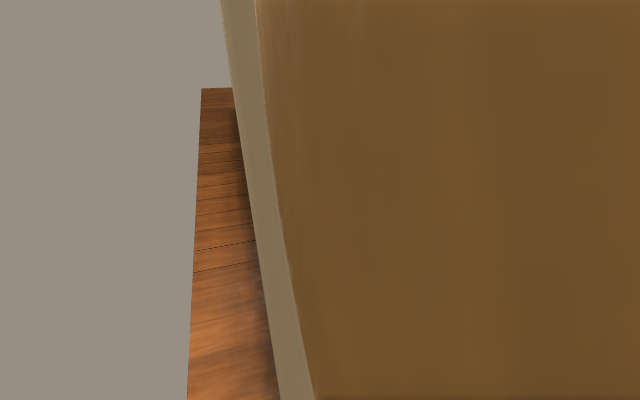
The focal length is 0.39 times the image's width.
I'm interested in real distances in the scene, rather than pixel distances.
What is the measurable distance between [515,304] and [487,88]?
0.243ft

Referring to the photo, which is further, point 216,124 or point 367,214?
point 216,124

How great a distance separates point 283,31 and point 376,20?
28.1cm

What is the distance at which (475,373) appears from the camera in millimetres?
113

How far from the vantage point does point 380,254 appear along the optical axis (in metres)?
0.184

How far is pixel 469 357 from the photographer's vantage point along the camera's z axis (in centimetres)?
11.5

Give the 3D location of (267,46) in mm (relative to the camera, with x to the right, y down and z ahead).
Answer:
(-108, -315, 538)

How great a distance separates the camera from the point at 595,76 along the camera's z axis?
0.062 meters

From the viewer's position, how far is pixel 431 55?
0.362 ft

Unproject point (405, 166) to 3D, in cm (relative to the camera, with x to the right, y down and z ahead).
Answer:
(4.5, -1.8, 14.0)

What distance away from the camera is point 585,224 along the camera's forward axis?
6.8 centimetres

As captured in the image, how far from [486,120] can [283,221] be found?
0.663 m

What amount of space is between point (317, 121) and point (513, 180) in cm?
22.1

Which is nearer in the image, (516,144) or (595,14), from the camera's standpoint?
(595,14)

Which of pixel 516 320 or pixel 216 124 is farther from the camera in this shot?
pixel 216 124

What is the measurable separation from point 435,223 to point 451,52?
7.1 cm

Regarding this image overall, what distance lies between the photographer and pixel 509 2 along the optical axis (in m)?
0.078

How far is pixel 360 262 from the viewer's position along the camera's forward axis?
22.2cm

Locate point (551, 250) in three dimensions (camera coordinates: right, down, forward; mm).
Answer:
(68, 15, 77)

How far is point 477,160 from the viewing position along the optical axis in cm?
9.6

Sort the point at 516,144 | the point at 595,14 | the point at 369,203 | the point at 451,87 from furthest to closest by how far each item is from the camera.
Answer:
the point at 369,203 → the point at 451,87 → the point at 516,144 → the point at 595,14

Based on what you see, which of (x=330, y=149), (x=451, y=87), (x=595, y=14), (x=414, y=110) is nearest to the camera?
(x=595, y=14)

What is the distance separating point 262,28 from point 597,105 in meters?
0.643
